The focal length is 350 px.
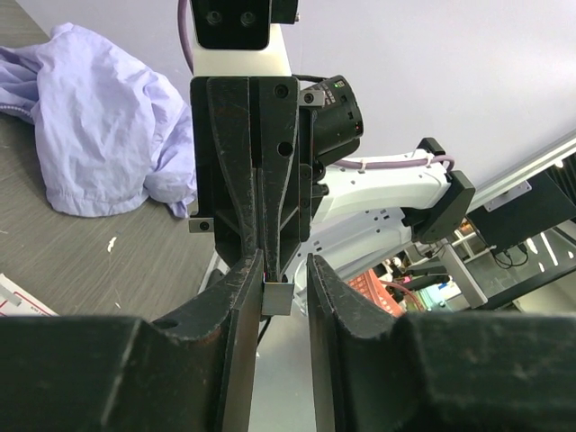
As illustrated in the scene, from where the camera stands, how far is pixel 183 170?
59.1 centimetres

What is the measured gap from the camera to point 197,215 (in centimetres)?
22.6

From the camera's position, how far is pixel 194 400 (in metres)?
0.055

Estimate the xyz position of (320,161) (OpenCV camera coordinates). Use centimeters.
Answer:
(2.9, -5.1, 32.0)

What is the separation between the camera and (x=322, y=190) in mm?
347

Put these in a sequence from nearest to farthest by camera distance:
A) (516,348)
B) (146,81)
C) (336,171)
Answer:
1. (516,348)
2. (336,171)
3. (146,81)

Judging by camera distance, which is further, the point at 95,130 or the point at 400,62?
the point at 400,62

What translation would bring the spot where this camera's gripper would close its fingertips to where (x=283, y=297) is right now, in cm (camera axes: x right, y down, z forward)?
(0.0, 1.7, 0.2)

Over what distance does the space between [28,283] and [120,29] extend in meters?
0.514

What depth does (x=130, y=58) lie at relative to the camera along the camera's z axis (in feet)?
1.813

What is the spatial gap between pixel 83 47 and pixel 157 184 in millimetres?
220

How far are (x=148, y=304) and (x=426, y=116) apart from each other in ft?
2.088

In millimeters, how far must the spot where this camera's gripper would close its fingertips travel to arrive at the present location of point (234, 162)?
60

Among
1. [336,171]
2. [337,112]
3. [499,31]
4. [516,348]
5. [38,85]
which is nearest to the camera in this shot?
[516,348]

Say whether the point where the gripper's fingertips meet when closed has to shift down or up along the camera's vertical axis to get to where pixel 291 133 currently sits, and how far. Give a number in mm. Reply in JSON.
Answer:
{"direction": "up", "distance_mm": 62}

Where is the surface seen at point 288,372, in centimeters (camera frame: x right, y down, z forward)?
(0.0, 29.9, 67.9)

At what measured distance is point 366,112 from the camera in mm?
729

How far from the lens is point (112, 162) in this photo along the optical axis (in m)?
0.453

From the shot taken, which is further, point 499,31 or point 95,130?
point 499,31

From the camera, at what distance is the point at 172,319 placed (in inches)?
2.96

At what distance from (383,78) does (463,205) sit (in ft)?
1.215

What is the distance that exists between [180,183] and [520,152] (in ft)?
2.362

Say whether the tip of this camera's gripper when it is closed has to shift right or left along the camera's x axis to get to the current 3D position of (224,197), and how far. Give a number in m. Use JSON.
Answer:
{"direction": "left", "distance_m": 0.035}

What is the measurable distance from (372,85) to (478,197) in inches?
13.95

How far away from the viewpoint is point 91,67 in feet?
1.621

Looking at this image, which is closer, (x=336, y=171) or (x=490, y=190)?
(x=336, y=171)

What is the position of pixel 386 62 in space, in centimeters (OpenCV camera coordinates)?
(19.2, -30.3, 68.6)
